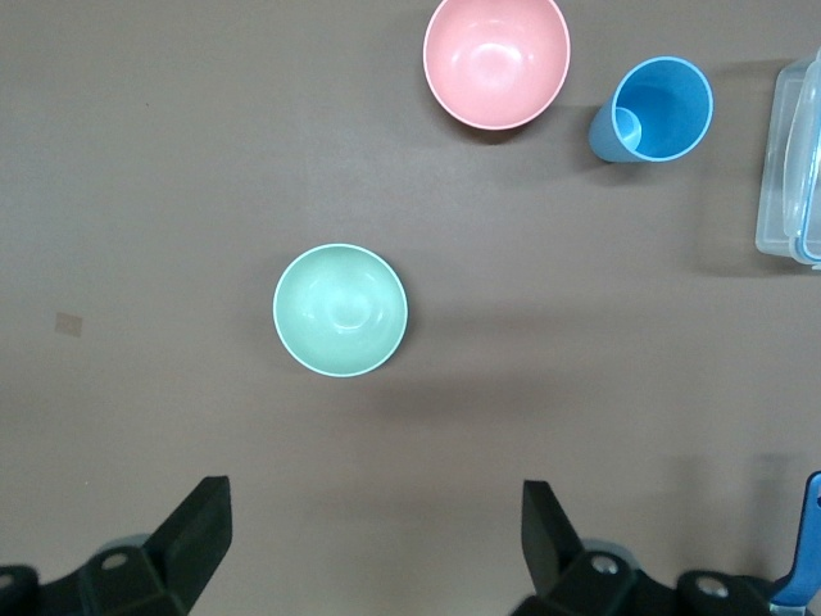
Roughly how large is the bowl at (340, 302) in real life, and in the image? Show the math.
Physical size ~ 13.6 cm
Edges: (273, 310), (407, 310)
Size in the image = 407 - 273 = 134 px
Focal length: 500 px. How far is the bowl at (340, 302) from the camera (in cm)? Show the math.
Distance from the camera = focal length * physical size / size in the image = 500 * 13.6 / 134 = 50.7 cm
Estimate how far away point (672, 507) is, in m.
0.58
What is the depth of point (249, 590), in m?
0.61
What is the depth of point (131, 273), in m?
0.55
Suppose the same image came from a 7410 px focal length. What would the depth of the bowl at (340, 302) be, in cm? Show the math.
Distance from the camera = focal length * physical size / size in the image = 7410 * 13.6 / 134 = 752.1 cm
